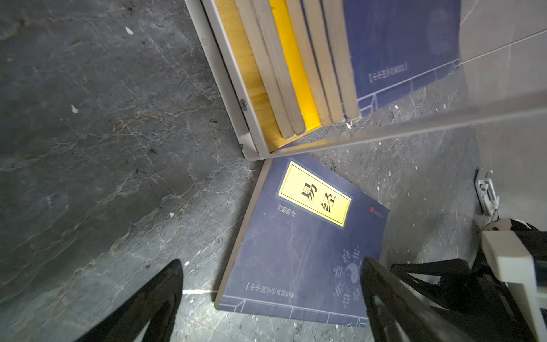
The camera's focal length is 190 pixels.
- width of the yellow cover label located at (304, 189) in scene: 3.2 centimeters
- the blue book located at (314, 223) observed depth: 19.0 centimeters
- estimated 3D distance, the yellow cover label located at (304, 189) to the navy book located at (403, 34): 13.0 centimeters
